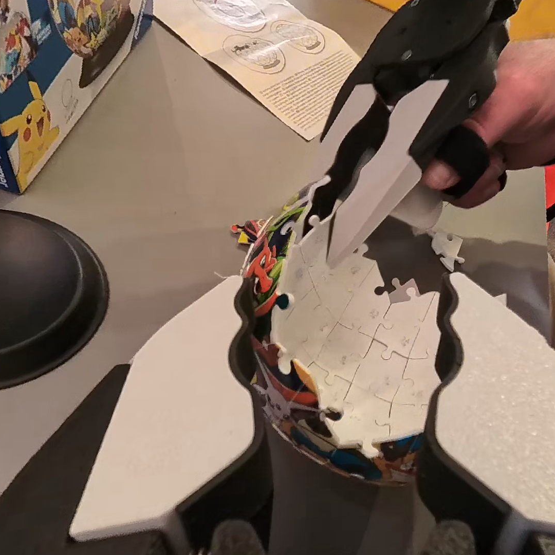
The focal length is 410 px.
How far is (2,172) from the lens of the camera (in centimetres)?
22.8

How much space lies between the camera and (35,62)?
21.7 cm

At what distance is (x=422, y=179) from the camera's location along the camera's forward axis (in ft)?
0.682

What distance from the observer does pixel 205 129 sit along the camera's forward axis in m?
0.304

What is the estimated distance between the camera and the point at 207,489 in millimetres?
65

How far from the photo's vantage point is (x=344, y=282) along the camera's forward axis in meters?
0.206

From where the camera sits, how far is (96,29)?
0.266 meters

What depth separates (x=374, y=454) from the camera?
12.8 cm
